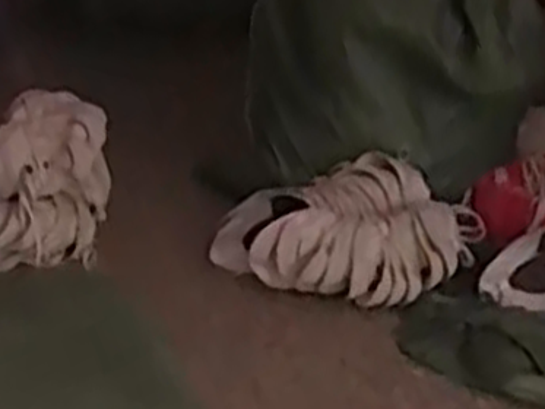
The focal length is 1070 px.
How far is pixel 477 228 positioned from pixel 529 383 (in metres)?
0.401

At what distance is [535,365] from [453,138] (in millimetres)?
490

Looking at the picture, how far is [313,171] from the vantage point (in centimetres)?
198.3

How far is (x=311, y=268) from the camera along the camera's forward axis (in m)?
1.681

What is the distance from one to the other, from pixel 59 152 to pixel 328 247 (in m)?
0.446

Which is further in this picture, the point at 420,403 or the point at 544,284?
the point at 544,284

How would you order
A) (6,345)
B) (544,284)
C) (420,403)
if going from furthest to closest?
(544,284) > (420,403) > (6,345)

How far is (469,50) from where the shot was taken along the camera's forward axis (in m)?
1.904

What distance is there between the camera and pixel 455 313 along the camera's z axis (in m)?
1.738

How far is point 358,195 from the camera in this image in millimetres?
1840

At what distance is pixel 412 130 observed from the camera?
194.0cm

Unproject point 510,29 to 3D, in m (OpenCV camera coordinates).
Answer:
(0.431, -0.317, 2.030)

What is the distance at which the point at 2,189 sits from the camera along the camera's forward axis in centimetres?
158.1

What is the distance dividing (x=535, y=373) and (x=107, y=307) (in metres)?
0.806

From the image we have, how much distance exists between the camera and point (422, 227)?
184.1 centimetres

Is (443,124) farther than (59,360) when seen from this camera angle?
Yes

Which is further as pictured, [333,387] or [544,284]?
[544,284]

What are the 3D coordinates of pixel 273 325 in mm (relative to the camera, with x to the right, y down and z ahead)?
(2, 191, 1696)

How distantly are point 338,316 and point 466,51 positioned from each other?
53.1cm

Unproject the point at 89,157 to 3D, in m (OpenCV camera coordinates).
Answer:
(-0.291, -0.076, 1.692)

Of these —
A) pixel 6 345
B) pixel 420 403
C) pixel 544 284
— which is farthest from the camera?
pixel 544 284

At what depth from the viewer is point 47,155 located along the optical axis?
1630mm

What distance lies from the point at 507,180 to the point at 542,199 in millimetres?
92
